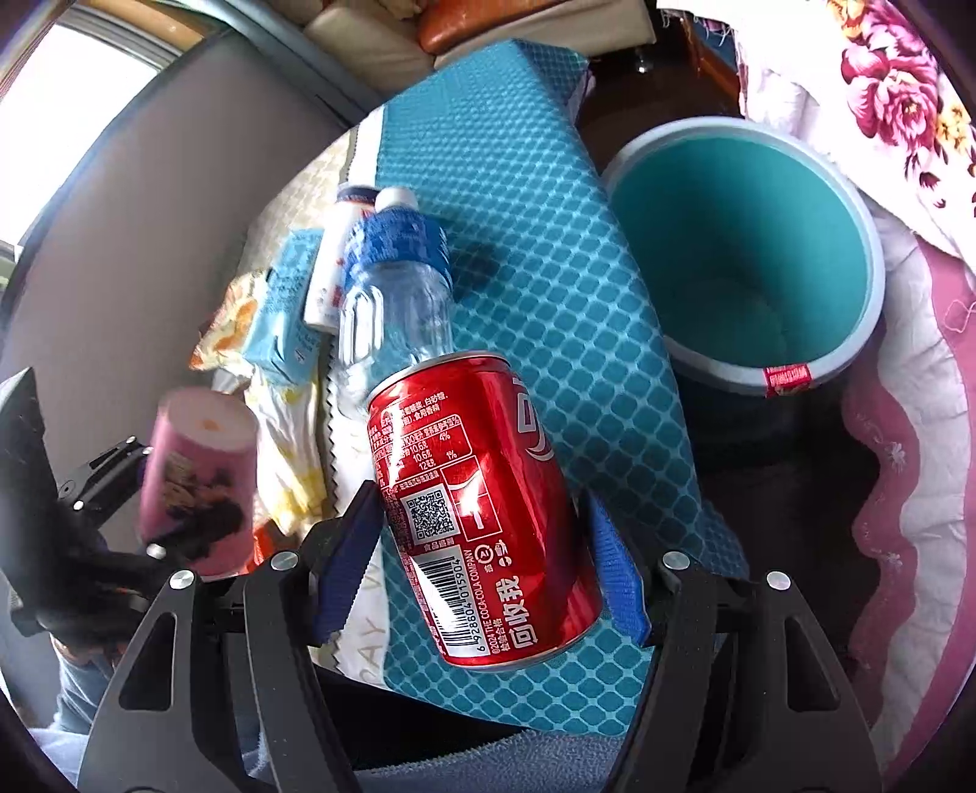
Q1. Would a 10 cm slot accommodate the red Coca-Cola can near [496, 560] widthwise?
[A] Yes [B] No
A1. A

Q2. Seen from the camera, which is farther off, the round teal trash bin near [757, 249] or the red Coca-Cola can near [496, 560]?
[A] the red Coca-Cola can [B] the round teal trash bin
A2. B

